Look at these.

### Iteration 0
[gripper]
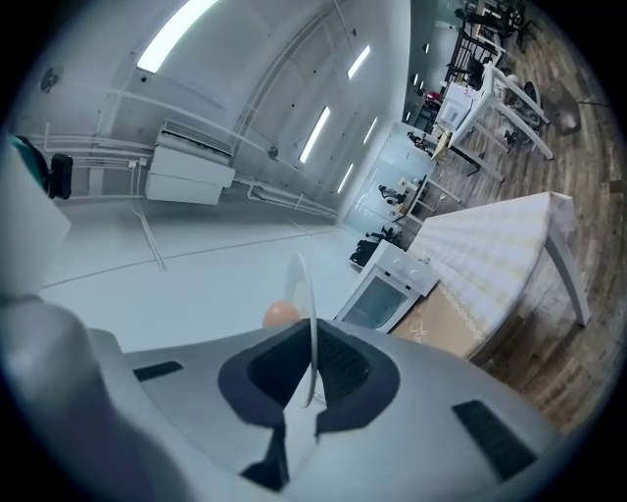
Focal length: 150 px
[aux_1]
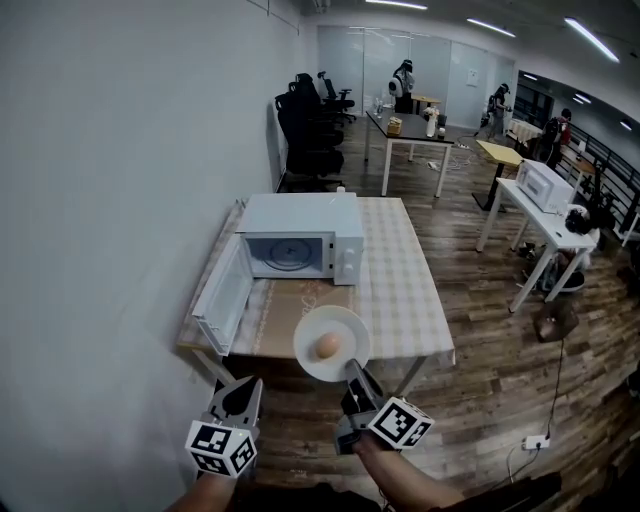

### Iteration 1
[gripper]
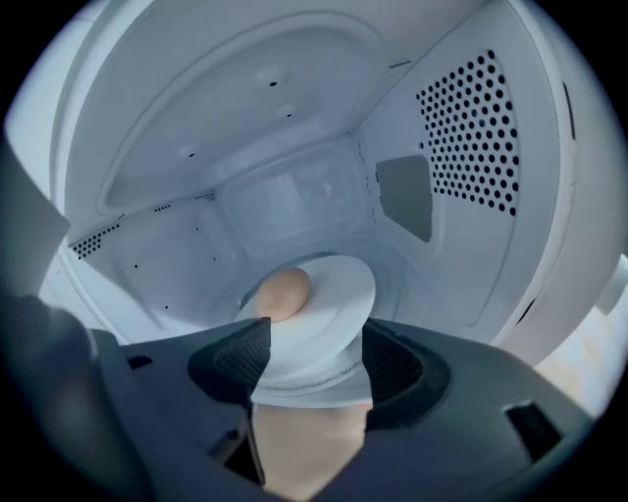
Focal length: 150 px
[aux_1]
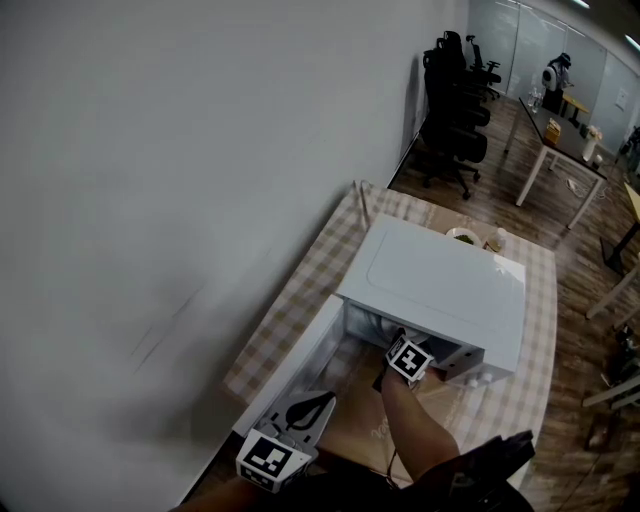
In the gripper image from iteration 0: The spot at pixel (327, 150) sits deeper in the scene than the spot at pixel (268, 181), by 3.9 ft.
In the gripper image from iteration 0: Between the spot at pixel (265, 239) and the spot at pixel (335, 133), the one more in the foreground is the spot at pixel (265, 239).
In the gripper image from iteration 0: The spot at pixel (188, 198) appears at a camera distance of 4.2 ft.
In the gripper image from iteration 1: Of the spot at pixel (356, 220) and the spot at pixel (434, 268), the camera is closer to the spot at pixel (434, 268).
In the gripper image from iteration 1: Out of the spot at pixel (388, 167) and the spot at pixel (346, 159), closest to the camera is the spot at pixel (388, 167).
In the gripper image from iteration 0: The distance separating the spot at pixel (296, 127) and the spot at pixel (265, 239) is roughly 9.1 ft.
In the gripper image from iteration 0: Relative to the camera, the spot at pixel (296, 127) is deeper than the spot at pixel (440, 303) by 8.0 ft.
